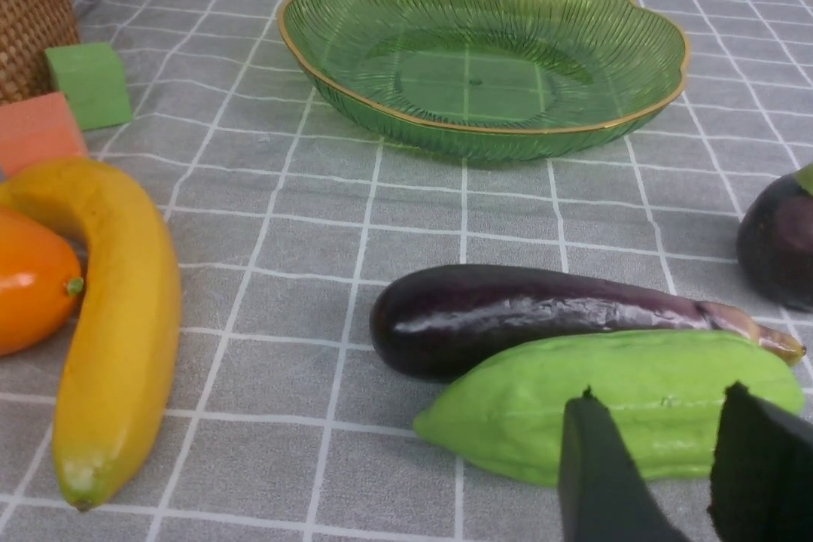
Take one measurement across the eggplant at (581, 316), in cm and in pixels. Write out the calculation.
True size ≈ 13.9 cm
Edges: (369, 327), (738, 309)
Size in pixels = √((738 - 369)² + (327 - 309)²) = 369 px
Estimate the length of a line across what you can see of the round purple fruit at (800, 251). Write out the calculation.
True size ≈ 6.1 cm
Edges: (800, 169), (800, 309)
Size in pixels = 309 - 169 = 140 px
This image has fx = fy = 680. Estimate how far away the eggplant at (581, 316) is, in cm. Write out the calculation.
Depth = focal length · true size / size in pixels = 680 · 13.9 / 369 = 25.6 cm
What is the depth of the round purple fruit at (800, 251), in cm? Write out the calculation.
Depth = focal length · true size / size in pixels = 680 · 6.1 / 140 = 29.6 cm
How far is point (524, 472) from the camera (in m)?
0.222
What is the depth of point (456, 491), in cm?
23.6
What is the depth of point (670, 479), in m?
0.244
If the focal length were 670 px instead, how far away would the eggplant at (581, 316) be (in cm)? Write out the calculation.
Depth = focal length · true size / size in pixels = 670 · 13.9 / 369 = 25.2 cm
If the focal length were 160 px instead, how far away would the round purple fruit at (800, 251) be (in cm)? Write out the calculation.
Depth = focal length · true size / size in pixels = 160 · 6.1 / 140 = 7.0 cm
